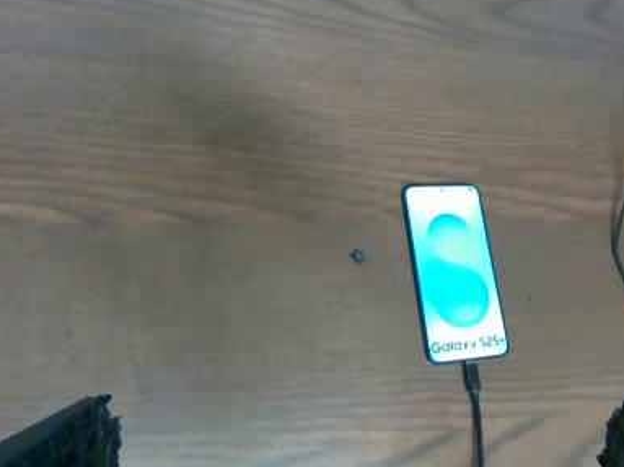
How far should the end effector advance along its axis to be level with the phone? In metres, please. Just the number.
0.349

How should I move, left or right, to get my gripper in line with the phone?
right

